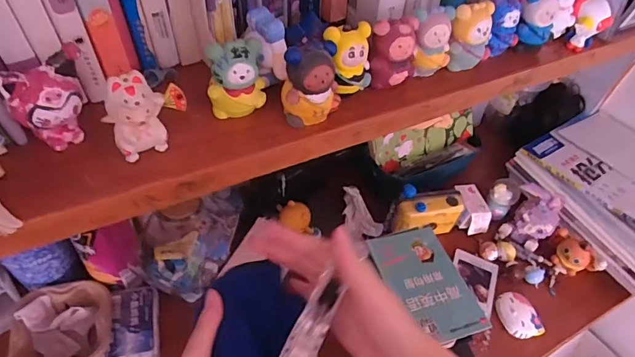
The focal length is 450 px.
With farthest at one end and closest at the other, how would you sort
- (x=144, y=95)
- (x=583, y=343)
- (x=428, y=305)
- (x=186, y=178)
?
(x=583, y=343) → (x=428, y=305) → (x=186, y=178) → (x=144, y=95)

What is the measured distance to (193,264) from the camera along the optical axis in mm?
550

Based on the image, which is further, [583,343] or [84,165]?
[583,343]

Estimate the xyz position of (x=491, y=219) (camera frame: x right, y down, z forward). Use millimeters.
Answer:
(272, 64, 705)

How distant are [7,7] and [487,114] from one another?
0.82 m

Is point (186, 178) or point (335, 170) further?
point (335, 170)

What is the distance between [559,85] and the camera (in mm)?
813

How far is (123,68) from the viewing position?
30.2cm

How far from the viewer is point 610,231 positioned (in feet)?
2.19

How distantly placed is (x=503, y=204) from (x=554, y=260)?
11.0 centimetres

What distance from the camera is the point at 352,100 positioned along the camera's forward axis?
0.35 meters

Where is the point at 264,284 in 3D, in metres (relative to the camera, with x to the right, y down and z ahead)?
(-0.045, 0.090, 0.384)

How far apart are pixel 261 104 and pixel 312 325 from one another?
0.16 metres

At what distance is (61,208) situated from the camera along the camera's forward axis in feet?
0.83

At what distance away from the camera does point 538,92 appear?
0.83 metres

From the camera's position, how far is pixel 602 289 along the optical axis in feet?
2.21

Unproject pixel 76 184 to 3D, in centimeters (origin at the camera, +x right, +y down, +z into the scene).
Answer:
(-14.1, 0.3, 26.4)

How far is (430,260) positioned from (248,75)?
374mm

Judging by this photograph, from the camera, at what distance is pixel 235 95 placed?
0.30 m

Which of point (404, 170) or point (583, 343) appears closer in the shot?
point (404, 170)

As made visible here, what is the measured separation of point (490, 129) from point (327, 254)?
2.180 ft

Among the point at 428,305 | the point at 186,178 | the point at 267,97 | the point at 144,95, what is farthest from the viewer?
the point at 428,305

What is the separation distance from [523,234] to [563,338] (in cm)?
16.1
